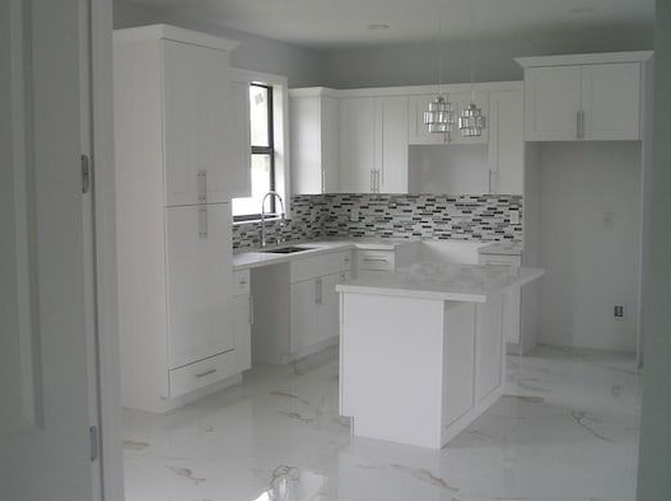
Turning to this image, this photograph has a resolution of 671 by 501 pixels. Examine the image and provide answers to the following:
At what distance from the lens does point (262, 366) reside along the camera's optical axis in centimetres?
669

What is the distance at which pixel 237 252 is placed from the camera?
6903 millimetres

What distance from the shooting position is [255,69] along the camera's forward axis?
728 centimetres

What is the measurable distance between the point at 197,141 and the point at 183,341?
4.33 ft

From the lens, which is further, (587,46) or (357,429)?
(587,46)

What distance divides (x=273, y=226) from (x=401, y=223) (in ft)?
4.48

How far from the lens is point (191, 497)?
4.00 meters

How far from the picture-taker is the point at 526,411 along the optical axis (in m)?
5.48

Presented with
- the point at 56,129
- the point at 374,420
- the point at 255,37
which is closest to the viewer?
the point at 56,129

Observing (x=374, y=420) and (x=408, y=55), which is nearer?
(x=374, y=420)

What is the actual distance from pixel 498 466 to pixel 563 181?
3714mm

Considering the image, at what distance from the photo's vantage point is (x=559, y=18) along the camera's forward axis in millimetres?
6609

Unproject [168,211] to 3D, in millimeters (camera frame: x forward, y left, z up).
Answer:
(5227, 1058, 246)

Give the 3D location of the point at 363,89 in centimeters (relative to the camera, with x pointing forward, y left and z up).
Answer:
(788, -27, 153)

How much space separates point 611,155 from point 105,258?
20.9 feet

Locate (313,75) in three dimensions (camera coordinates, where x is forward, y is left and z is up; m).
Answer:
(8.34, 0.22, 1.76)

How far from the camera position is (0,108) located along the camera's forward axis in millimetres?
1421

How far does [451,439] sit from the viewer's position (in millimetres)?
4853

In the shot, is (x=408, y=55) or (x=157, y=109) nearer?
(x=157, y=109)

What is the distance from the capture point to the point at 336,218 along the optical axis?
27.8 feet

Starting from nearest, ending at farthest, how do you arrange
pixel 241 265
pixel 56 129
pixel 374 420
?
pixel 56 129 < pixel 374 420 < pixel 241 265

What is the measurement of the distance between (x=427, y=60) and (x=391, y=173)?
1170 millimetres

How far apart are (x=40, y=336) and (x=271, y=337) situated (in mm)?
5263
